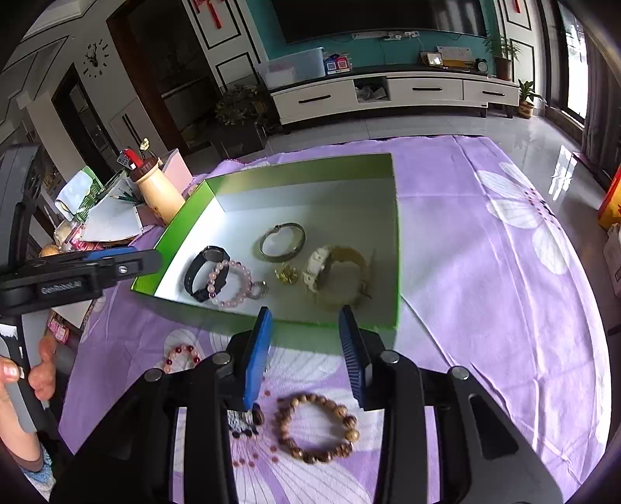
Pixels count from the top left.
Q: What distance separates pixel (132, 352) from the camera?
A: I'd estimate 9.8 in.
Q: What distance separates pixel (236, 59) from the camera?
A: I'd estimate 56.9 in.
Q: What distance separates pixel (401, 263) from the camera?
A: I'd estimate 9.3 in.
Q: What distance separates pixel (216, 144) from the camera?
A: I'd estimate 62.8 in.
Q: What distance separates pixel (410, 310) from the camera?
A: I'd estimate 7.9 in.
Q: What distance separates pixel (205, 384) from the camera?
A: I'd estimate 2.5 in.
